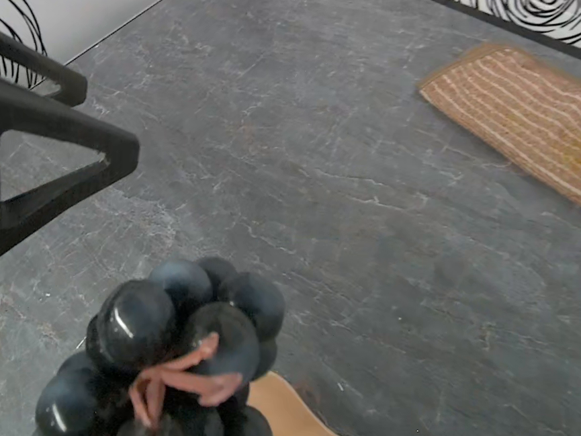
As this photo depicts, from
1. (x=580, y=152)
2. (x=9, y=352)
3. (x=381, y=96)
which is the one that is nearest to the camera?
(x=9, y=352)

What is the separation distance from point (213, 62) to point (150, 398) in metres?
0.52

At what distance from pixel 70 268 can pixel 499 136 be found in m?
0.42

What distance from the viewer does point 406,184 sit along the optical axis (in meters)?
0.47

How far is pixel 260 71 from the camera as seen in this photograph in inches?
21.56

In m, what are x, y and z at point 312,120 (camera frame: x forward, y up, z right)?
(0.512, 0.099, 0.018)

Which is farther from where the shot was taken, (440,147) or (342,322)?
(440,147)

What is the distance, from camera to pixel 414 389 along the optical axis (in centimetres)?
38.1

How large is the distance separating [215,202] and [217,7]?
30.8 cm

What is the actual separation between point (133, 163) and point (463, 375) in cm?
30.4

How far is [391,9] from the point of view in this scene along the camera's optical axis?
1.992 ft

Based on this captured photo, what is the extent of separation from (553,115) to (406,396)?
291 millimetres

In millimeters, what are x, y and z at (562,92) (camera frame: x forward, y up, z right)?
(525, 116, 244)

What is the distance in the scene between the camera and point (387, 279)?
42.4 cm

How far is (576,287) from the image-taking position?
0.43 metres

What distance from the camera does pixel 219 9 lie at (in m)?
0.61

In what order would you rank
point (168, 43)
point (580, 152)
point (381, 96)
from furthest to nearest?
point (168, 43), point (381, 96), point (580, 152)

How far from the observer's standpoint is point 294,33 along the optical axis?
1.917 feet

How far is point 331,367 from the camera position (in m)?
0.38

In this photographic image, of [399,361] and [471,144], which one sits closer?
[399,361]

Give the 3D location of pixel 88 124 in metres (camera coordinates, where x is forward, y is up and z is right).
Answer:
(0.157, 0.033, -0.076)

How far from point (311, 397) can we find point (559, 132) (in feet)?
1.06

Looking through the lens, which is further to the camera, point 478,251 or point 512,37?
point 512,37
